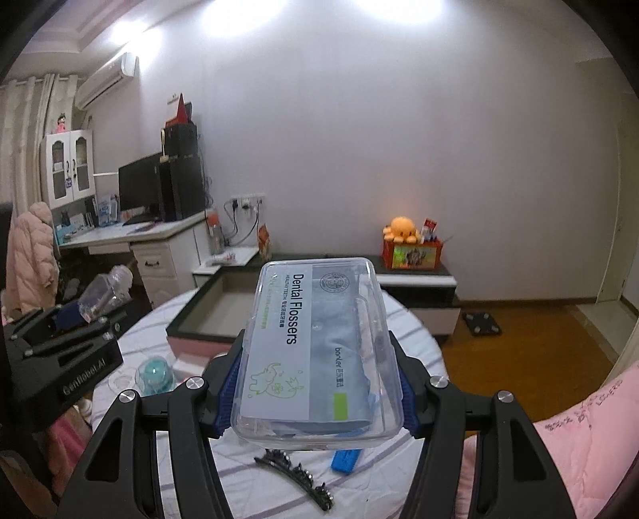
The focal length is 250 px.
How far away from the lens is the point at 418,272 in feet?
4.245

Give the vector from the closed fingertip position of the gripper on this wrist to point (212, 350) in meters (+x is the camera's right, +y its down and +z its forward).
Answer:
(-0.143, 0.071, 0.181)

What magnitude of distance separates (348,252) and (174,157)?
4.005 feet

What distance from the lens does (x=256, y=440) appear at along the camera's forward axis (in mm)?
65

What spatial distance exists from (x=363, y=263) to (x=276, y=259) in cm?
140.2

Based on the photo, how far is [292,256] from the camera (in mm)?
1529

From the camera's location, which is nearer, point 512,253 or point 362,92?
point 362,92

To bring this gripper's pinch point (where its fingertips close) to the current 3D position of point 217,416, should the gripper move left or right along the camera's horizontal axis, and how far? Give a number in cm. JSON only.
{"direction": "left", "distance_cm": 3.1}

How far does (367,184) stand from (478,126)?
87.3cm

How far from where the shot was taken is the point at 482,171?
121.2 cm

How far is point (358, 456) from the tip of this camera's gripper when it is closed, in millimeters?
164

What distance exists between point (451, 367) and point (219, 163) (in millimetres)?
1850

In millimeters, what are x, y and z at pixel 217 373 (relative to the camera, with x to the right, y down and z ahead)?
(-35, 36, 78)

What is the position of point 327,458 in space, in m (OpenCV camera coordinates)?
(0.013, 0.186, 0.198)

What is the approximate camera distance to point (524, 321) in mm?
1359

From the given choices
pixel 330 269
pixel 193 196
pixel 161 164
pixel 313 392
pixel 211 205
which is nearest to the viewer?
pixel 313 392

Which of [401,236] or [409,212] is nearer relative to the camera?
[401,236]

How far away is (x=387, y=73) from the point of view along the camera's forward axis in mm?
1051

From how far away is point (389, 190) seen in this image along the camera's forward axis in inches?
53.88

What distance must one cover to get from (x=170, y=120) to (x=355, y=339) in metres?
1.611

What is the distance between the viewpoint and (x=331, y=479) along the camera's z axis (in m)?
0.174

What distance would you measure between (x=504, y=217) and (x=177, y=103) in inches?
87.48

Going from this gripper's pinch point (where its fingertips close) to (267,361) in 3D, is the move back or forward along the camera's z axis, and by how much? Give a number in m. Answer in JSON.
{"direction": "back", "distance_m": 0.045}

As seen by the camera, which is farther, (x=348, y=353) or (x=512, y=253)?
(x=512, y=253)

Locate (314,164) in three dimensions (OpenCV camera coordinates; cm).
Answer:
(-0.2, -64.7, 135.9)

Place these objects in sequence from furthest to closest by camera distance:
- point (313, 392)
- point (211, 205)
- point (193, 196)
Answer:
1. point (211, 205)
2. point (193, 196)
3. point (313, 392)

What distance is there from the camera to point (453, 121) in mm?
1116
